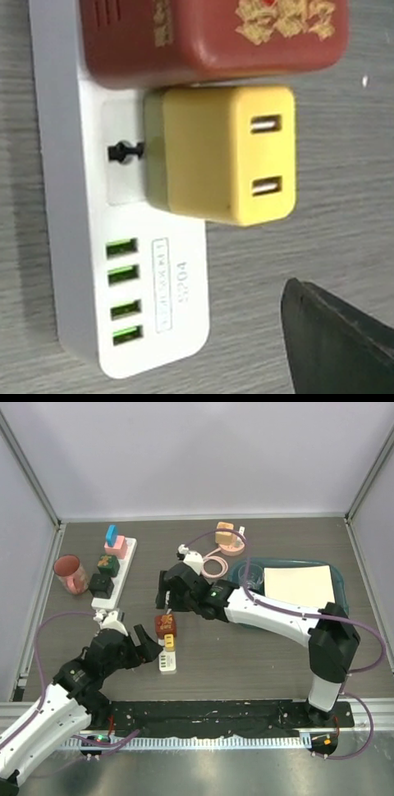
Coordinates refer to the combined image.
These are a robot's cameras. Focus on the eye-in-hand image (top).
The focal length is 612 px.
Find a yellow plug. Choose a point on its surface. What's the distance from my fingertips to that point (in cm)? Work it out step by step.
Where the fingertips would meet: at (126, 291), depth ≈ 14.9 cm
Yellow plug: at (223, 152), depth ≈ 17.2 cm
Forward = object depth − fingertip depth = 17.2 − 14.9 = 2.3 cm
Right of the fingertips ≈ 2.7 cm
Down from the fingertips ≈ -3.6 cm
Total distance = √(forward² + right² + down²) = √(2.3² + 2.7² + (-3.6)²) = 5.1 cm
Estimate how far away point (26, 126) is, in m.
0.212
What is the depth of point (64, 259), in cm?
21.4
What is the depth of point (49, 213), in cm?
21.8
